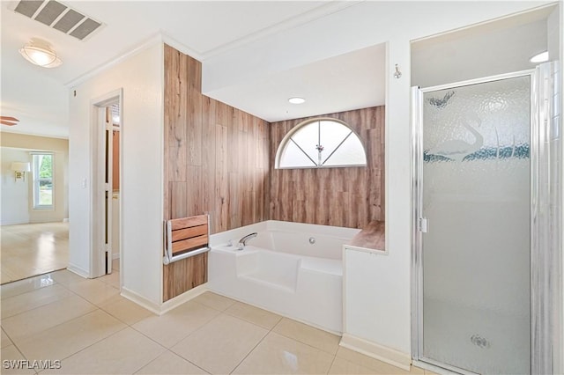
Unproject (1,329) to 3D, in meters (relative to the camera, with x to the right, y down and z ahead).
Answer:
(-2.21, 1.12, 1.81)

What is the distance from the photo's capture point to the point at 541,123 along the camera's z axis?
123cm

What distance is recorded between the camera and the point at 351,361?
1515 millimetres

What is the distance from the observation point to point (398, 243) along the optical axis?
4.89 ft

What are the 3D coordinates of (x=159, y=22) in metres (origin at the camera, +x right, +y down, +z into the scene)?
(-1.01, -1.36, 1.89)

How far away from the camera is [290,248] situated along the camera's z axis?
128 inches

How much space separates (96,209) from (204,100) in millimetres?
1878

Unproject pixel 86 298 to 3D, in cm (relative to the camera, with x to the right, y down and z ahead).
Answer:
(-196, 112, 230)

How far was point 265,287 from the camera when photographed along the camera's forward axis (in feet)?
7.04

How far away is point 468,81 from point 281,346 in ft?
7.02

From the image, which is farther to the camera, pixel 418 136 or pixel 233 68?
pixel 233 68

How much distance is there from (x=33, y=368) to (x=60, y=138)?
24.6 ft

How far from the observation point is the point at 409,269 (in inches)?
57.6

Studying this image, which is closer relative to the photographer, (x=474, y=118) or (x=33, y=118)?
(x=474, y=118)

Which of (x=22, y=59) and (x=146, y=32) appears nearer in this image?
(x=146, y=32)

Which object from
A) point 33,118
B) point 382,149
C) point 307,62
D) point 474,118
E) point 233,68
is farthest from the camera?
point 33,118

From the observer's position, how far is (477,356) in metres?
1.39

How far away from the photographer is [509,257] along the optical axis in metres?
1.31

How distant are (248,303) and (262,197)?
64.4 inches

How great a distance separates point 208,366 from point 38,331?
1.46 metres

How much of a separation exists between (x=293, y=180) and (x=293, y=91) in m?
1.40

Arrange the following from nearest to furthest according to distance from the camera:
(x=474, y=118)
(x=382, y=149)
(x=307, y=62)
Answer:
1. (x=474, y=118)
2. (x=307, y=62)
3. (x=382, y=149)

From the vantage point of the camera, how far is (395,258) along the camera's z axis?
59.0 inches
